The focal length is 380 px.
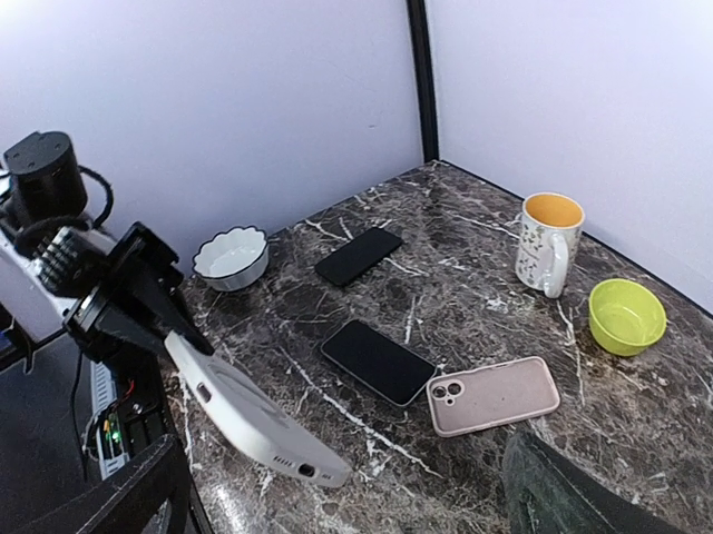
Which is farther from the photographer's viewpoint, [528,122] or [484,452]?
[528,122]

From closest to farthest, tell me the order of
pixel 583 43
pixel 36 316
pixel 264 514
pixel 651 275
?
pixel 264 514, pixel 583 43, pixel 651 275, pixel 36 316

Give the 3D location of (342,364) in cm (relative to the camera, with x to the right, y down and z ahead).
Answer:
(-0.4, 12.3, 47.4)

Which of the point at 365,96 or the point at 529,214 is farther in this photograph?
the point at 365,96

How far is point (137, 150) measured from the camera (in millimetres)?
562

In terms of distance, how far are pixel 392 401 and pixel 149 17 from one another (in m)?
0.660

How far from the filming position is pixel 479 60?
641mm

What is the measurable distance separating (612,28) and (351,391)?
630mm

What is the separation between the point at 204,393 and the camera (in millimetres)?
176

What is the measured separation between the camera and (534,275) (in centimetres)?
49.0

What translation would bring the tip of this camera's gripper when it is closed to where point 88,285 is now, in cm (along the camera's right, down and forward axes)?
(-17.2, -4.0, 12.1)

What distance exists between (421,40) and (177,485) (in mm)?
860

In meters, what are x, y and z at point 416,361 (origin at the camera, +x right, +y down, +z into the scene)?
(0.086, 0.114, 0.453)

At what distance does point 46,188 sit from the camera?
0.211 meters

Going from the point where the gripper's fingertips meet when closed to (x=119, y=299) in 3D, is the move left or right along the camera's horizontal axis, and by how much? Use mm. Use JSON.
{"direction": "left", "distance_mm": 161}

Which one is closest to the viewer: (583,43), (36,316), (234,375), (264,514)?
(234,375)

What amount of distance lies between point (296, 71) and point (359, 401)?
57.5 centimetres

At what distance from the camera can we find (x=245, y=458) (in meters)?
0.395

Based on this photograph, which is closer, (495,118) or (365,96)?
(495,118)

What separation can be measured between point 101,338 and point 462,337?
411mm

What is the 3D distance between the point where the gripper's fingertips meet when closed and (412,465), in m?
0.320

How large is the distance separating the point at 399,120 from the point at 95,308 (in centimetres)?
75.9

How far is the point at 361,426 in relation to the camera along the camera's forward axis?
409mm

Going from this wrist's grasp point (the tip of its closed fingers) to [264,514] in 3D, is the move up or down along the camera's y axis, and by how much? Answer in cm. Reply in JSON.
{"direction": "down", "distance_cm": 21.1}

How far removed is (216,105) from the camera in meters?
0.600

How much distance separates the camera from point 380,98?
2.521 ft

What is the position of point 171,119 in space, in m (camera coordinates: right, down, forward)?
(-0.297, -0.252, 0.569)
